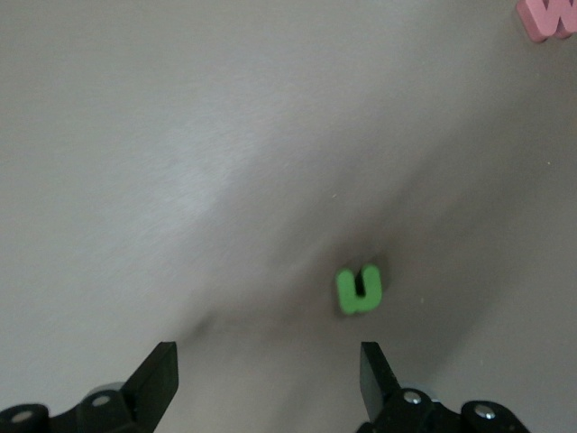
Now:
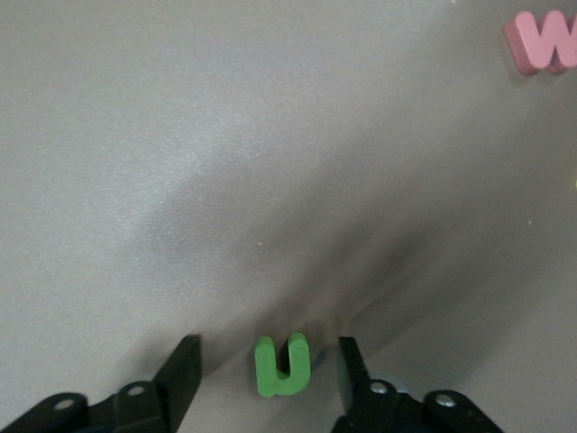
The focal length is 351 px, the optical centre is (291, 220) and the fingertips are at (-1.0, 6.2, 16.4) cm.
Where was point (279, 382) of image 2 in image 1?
[357, 302]
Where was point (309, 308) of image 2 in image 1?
[375, 244]
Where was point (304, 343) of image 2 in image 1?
[375, 270]
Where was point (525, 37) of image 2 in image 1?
[534, 12]
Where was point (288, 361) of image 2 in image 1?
[363, 285]
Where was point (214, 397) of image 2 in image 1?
[306, 318]
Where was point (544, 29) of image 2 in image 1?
[549, 3]
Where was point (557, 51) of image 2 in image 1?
[562, 21]
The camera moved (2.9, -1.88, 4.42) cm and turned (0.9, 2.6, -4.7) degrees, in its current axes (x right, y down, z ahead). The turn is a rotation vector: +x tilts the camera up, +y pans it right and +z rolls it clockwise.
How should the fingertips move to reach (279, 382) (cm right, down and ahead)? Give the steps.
Same point in image 1: (357, 302)
Lens distortion: small
With the camera's turn undone = (357, 302) rotated by (-0.9, -2.6, 4.7) degrees = (334, 312)
Shift in y = 312 - 382 = -70 px
Pixels from centre = 312 - 220 = 92 px
Depth = (focal length * move down - pixels from centre * move ahead) / shift = (351 * (-1.88) - 92 * 4.42) / (-70) = (-659.88 - 406.64) / (-70) = -1066.52 / (-70) = 15.2 cm
Right of the camera = (x - centre x) * depth / focal length = (279 - 291) * 15.2 / 351 = -0.5 cm
Down from the camera = (y - centre y) * depth / focal length = (382 - 220) * 15.2 / 351 = 7.0 cm
Offset = (right, down, depth) - fingertips = (-0.5, 7.0, 15.2) - (-1.0, 6.2, 16.4) = (0.5, 0.8, -1.2) cm
Would the fingertips close on that exact spot? yes
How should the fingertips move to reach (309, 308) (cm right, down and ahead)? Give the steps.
Same point in image 1: (375, 244)
Lens distortion: small
With the camera's turn undone = (375, 244) rotated by (-0.9, -2.6, 4.7) degrees = (356, 255)
Shift in y = 255 - 308 = -53 px
Pixels from centre = 255 - 220 = 35 px
Depth = (focal length * move down - pixels from centre * move ahead) / shift = (351 * (-1.88) - 35 * 4.42) / (-53) = (-659.88 - 154.7) / (-53) = -814.58 / (-53) = 15.4 cm
Right of the camera = (x - centre x) * depth / focal length = (309 - 291) * 15.4 / 351 = 0.8 cm
Down from the camera = (y - centre y) * depth / focal length = (308 - 220) * 15.4 / 351 = 3.9 cm
Offset = (right, down, depth) - fingertips = (0.8, 3.9, 15.4) - (-1.0, 6.2, 16.4) = (1.8, -2.3, -1.0) cm
Would the fingertips close on that exact spot? no
